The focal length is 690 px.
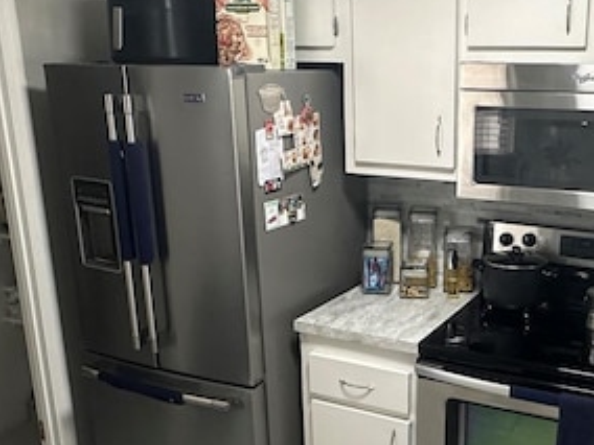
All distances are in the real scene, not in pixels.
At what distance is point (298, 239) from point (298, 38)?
68 centimetres

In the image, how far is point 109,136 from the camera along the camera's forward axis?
223 centimetres

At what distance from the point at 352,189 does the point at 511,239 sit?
612mm

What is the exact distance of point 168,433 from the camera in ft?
7.89

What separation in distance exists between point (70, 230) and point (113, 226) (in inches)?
10.4

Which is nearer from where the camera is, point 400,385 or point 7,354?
point 400,385

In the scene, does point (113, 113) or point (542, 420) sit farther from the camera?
point (113, 113)

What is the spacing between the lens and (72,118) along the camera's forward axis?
2.33 meters

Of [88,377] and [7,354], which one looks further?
[7,354]

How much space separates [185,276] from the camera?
221 centimetres

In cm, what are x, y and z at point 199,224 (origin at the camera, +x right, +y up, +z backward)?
(-28, -1, -214)

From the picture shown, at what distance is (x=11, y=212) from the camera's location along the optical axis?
8.46 feet

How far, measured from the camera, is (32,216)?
2577mm

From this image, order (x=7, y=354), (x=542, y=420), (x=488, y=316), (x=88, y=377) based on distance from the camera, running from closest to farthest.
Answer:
1. (x=542, y=420)
2. (x=488, y=316)
3. (x=88, y=377)
4. (x=7, y=354)

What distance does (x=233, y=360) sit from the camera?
86.0 inches

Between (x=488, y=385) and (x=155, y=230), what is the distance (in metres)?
1.11

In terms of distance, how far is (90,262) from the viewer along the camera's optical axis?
7.95ft

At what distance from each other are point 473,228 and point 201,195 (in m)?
0.99

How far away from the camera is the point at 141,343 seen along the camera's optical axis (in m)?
2.35

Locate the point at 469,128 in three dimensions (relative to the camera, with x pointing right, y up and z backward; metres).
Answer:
(0.52, 0.28, -2.03)

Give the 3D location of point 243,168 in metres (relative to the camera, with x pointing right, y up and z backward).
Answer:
(-0.14, 0.15, -2.05)

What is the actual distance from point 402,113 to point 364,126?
15 centimetres

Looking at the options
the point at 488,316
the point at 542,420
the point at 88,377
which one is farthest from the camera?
the point at 88,377
